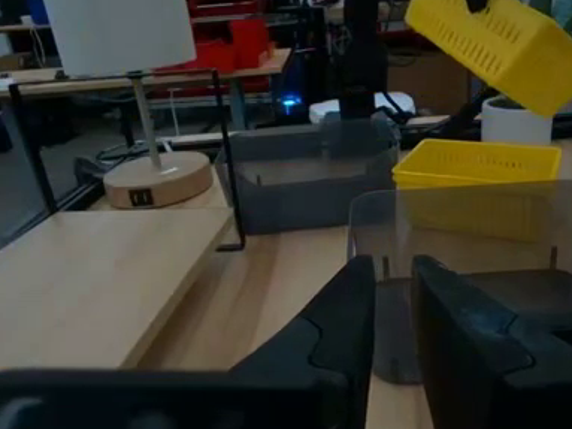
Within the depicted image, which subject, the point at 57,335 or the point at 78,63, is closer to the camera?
the point at 57,335

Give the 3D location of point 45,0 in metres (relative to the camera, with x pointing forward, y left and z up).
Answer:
(0.574, 0.267, 0.240)

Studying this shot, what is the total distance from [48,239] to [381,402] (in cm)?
34.0

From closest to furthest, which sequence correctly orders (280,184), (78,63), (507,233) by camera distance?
(507,233) → (280,184) → (78,63)

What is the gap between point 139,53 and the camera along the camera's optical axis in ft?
1.959

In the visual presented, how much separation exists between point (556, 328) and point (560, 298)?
0.411 ft

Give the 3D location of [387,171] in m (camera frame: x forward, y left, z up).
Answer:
(0.528, -0.114, 0.048)

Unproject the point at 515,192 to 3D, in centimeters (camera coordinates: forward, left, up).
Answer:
(39.4, -19.9, 1.9)

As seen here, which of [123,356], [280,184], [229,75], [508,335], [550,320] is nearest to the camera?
[508,335]

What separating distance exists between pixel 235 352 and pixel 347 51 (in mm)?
444

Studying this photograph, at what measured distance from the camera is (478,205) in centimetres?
40.6

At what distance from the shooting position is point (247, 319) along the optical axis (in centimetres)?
40.6

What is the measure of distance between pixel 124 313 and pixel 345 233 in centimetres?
24.2

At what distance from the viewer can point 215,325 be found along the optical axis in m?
0.406

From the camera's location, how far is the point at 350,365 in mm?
60

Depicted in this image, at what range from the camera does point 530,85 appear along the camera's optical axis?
0.341 m

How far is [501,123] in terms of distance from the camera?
2.054 feet

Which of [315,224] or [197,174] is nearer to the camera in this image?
[315,224]

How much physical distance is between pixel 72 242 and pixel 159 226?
0.075m

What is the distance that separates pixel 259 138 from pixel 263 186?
55 mm

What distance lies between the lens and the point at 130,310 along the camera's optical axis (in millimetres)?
357

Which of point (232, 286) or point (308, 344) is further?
point (232, 286)

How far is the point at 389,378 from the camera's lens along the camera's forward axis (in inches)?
12.67
